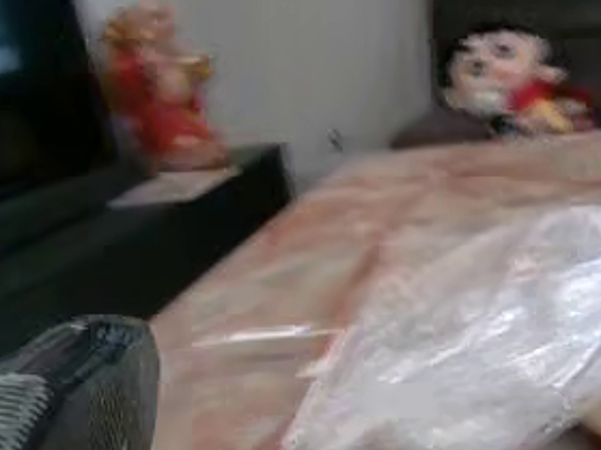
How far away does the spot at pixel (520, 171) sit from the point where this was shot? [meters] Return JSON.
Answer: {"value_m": 0.915}
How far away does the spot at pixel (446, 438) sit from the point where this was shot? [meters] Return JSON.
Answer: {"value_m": 0.351}
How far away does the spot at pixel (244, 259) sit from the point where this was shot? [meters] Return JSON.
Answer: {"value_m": 0.774}
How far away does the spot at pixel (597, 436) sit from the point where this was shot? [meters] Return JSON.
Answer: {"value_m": 0.382}
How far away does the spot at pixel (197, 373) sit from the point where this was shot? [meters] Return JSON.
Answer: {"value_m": 0.535}
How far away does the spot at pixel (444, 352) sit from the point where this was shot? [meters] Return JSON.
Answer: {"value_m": 0.398}
